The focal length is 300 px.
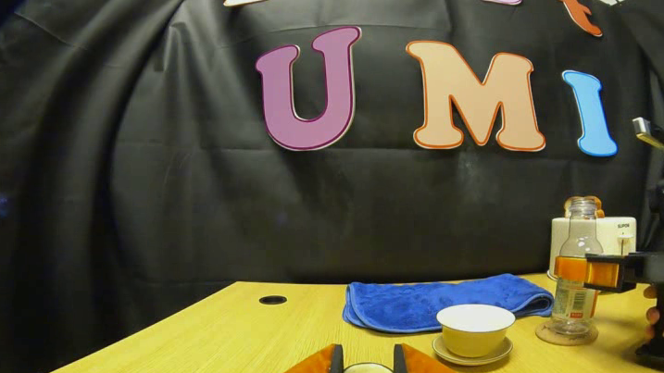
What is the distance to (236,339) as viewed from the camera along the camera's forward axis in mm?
320

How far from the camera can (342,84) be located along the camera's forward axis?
22.38 inches

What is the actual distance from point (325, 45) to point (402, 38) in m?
0.22

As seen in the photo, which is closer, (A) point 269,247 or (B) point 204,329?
(B) point 204,329

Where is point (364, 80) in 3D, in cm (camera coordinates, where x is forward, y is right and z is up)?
(65.6, 6.9, 28.4)

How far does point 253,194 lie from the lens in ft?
2.22

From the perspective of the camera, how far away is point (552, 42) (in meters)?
0.60

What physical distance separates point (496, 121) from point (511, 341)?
545 mm

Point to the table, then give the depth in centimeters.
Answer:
(194, 352), 26.7 centimeters

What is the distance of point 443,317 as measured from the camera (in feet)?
0.88

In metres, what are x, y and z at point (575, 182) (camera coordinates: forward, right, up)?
(0.562, 0.605, 0.032)

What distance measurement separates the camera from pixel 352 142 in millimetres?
648

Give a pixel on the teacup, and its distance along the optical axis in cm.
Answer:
(473, 329), 23.3 cm

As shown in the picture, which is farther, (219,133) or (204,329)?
(219,133)

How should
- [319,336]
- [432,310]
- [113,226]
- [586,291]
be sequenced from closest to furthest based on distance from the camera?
[586,291]
[319,336]
[432,310]
[113,226]

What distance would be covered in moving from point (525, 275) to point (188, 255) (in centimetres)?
83.0

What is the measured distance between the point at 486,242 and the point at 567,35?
810mm

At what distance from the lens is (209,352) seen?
27.2 centimetres

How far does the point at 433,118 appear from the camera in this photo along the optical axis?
61.4 centimetres
